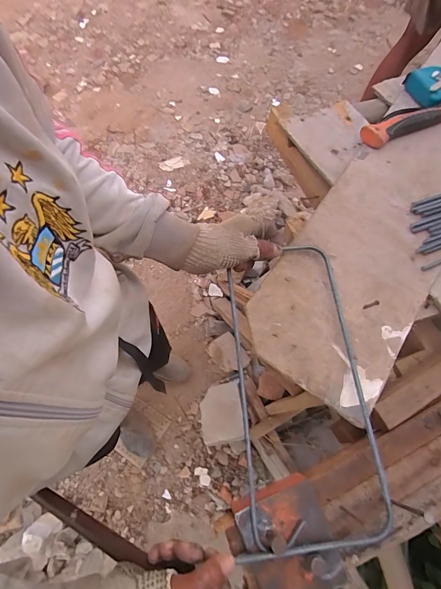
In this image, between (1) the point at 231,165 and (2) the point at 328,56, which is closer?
(1) the point at 231,165

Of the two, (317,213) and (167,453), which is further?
(167,453)

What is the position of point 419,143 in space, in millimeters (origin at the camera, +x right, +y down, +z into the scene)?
(355, -268, 567)

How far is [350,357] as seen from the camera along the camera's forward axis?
1.364 feet

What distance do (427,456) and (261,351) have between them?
22.8 centimetres

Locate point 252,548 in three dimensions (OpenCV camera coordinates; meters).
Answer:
(0.033, 0.259, 0.336)

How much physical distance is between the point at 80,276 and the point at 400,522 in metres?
0.410

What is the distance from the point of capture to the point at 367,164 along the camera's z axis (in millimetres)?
542

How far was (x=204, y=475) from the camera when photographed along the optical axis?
1.206 metres

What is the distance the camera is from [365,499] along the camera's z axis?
1.187 feet

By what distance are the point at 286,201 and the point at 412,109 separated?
108.2 cm

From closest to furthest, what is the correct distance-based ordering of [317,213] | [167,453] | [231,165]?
[317,213], [167,453], [231,165]

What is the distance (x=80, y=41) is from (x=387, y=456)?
2.625 meters

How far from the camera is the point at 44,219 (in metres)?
0.191

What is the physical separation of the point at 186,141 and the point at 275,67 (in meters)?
0.758

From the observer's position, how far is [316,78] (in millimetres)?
2002

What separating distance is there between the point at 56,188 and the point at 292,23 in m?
2.590

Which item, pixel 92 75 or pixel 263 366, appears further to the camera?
pixel 92 75

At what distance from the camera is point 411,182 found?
20.97 inches

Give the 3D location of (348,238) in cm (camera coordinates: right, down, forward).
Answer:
(19.2, -8.4, 48.4)

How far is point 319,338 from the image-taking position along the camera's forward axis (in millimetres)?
427

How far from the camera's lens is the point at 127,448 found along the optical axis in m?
1.258

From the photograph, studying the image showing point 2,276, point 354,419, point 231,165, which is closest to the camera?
point 2,276
